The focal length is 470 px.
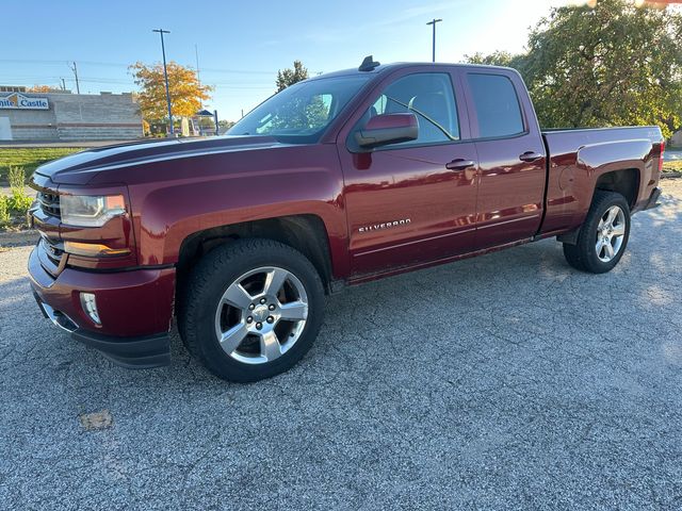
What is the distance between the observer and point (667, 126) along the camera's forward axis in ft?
49.6

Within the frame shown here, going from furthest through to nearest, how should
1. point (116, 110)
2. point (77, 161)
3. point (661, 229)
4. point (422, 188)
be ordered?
point (116, 110), point (661, 229), point (422, 188), point (77, 161)

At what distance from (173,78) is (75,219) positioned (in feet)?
128

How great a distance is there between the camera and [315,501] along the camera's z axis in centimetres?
197

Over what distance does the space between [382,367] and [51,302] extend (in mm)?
1950

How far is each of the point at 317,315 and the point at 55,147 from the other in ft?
82.1

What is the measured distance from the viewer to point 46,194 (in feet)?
8.48

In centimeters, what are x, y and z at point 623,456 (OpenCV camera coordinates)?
(131, 93, 220)

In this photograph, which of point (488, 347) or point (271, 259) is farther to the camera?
point (488, 347)

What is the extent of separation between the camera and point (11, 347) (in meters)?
3.32

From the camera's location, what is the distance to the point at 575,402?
103 inches

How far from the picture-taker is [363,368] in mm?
3020

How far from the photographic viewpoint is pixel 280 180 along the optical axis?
8.87ft

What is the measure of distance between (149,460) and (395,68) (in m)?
2.85

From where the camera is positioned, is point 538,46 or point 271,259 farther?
point 538,46

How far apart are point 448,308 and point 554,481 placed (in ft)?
6.60

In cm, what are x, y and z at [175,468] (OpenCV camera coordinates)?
(-76, 98, 217)

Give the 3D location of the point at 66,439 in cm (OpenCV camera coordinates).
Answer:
(-137, 92, 237)

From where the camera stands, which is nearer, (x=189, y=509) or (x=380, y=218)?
(x=189, y=509)

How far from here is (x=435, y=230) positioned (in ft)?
11.3

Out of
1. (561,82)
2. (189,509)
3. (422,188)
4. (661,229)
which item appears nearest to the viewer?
(189,509)

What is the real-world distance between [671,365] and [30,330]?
177 inches

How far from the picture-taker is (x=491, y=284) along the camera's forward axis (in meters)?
4.54
